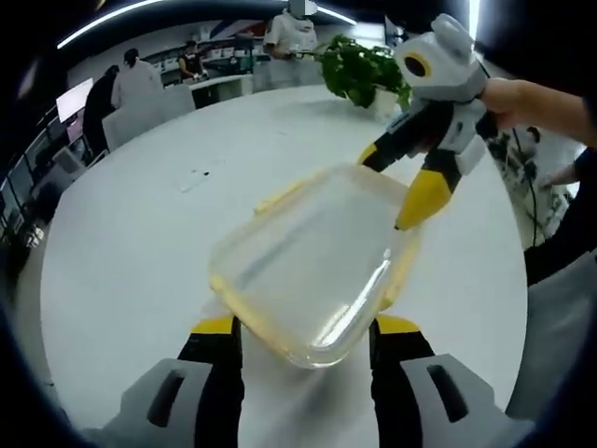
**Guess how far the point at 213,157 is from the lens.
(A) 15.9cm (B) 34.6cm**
B

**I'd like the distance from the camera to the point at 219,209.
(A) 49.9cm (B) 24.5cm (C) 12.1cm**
B

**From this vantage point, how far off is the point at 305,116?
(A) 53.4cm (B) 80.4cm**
A

